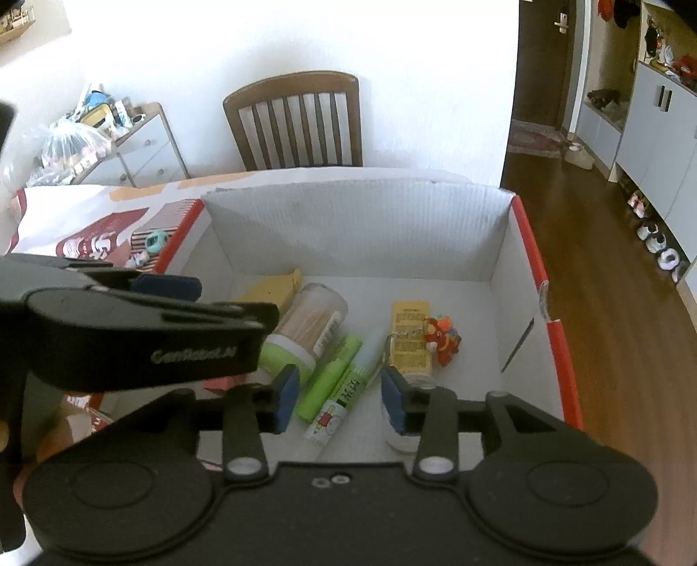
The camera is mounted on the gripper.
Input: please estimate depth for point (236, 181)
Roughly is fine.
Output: Roughly 0.48m.
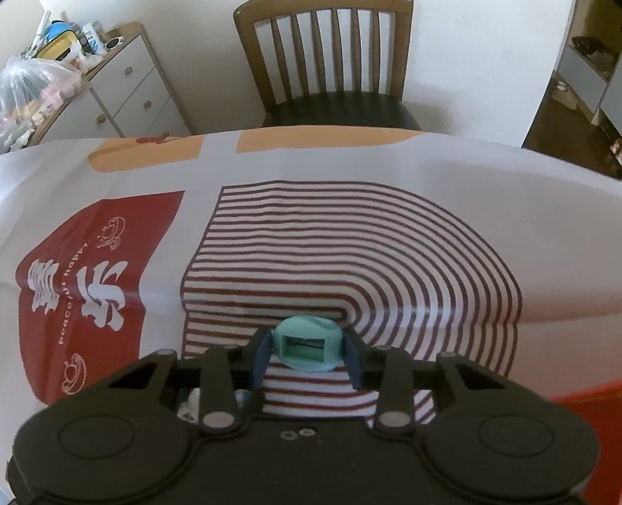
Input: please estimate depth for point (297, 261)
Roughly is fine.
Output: Roughly 0.19m.
